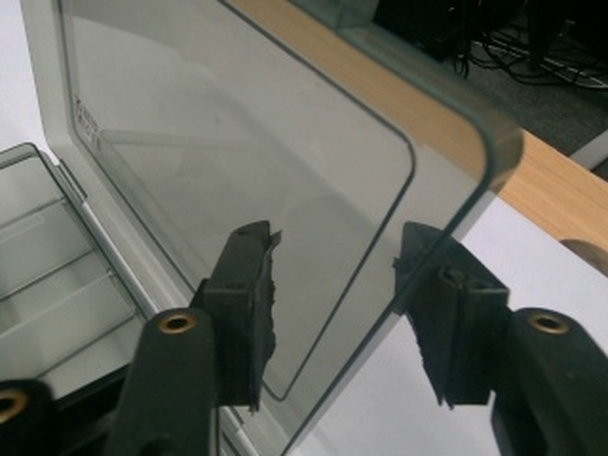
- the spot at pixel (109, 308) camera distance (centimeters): 18.6
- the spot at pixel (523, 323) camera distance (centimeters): 6.7
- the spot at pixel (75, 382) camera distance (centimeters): 18.3
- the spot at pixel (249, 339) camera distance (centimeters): 7.1
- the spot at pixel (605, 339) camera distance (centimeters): 21.3
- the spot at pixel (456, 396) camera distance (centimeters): 7.6
